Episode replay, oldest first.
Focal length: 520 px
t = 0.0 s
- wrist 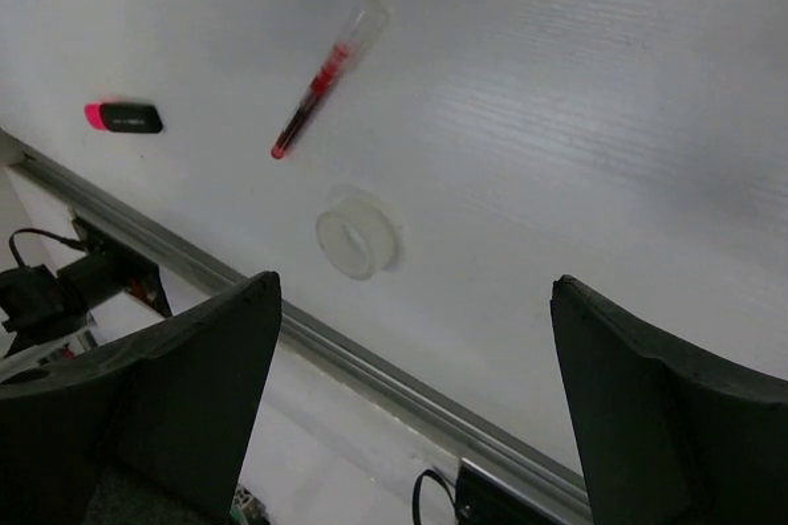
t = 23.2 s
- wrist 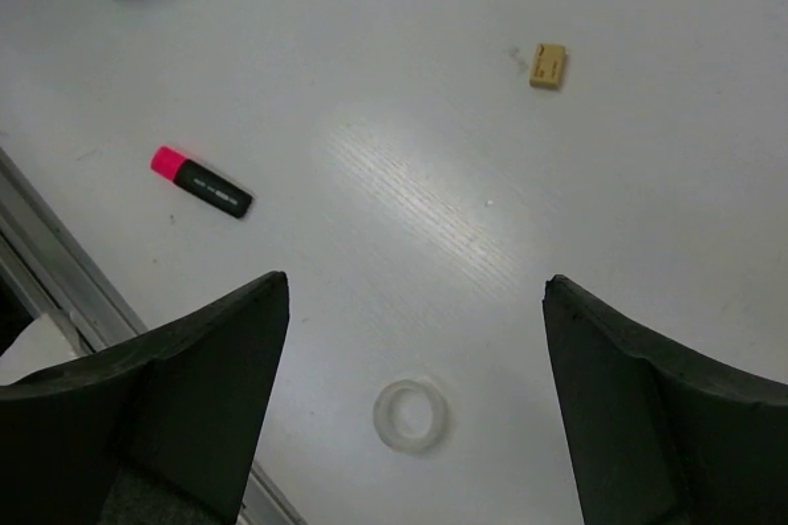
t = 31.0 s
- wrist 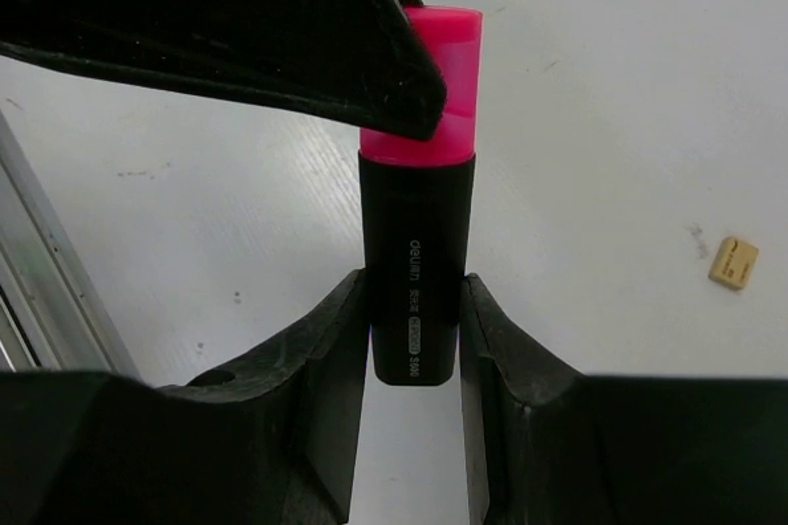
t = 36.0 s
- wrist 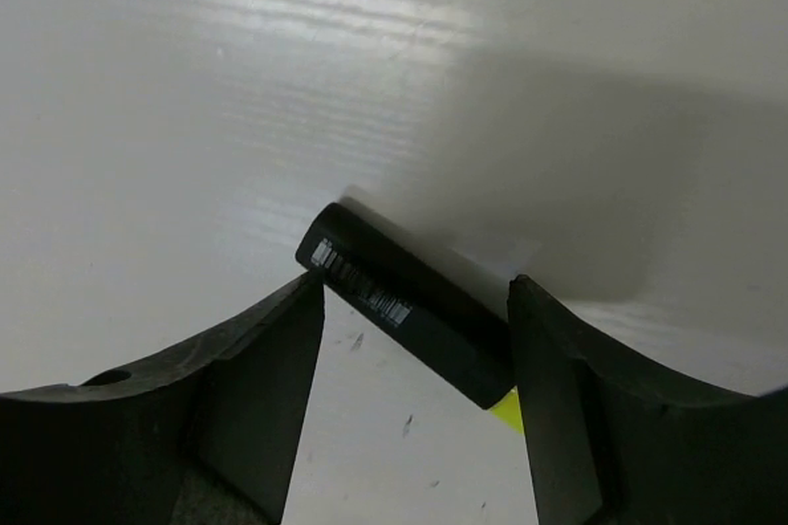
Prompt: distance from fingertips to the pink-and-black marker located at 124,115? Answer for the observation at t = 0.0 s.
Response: approximately 40.4 centimeters

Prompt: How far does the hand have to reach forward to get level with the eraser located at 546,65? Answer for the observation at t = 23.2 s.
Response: approximately 27.3 centimeters

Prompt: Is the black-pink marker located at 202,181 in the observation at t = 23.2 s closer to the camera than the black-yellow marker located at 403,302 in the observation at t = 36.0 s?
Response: nope

